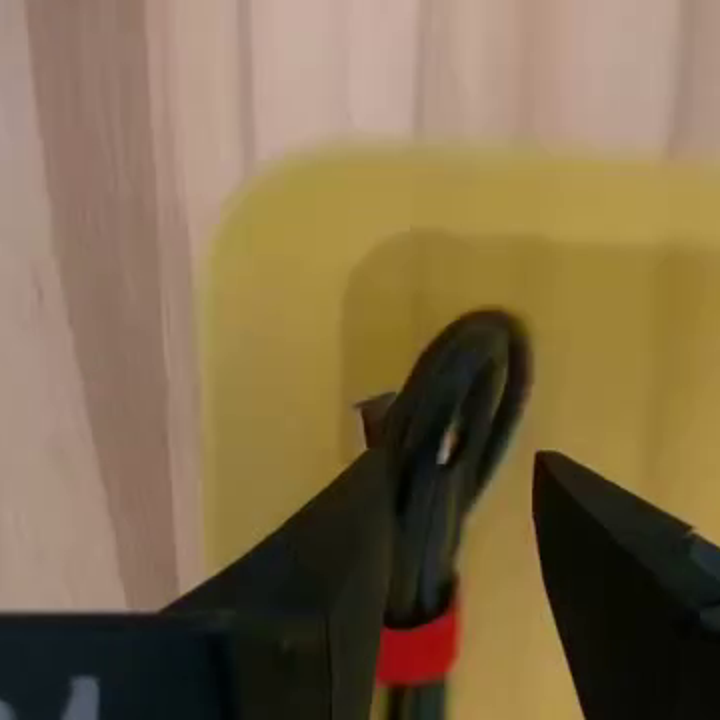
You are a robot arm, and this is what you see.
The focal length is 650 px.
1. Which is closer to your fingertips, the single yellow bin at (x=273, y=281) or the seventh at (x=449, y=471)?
seventh
